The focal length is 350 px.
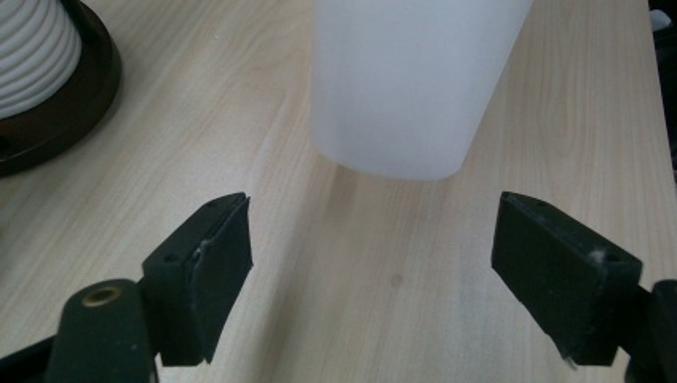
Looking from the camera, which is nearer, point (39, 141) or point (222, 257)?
point (222, 257)

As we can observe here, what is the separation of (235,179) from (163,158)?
3.4 centimetres

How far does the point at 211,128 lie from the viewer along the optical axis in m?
0.170

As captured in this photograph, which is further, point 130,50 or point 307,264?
point 130,50

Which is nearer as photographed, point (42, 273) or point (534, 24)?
point (42, 273)

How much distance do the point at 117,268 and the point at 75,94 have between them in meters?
0.081

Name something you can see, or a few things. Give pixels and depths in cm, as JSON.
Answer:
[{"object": "cup", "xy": [407, 78], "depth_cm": 9.2}]

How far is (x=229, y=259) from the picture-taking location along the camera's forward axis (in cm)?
8.3

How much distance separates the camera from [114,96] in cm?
16.6

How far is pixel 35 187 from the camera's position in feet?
0.477

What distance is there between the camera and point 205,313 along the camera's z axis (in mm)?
70

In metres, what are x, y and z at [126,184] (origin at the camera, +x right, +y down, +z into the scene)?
(-0.094, -0.003, 0.152)

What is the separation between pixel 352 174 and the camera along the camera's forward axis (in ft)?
0.564

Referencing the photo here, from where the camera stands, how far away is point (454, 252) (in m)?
0.164

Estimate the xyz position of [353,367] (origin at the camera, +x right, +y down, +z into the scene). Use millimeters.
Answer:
(6, 70, 138)

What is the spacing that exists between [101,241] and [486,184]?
18.1cm

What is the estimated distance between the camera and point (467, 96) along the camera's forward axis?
0.098m

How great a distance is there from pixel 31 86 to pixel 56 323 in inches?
3.75
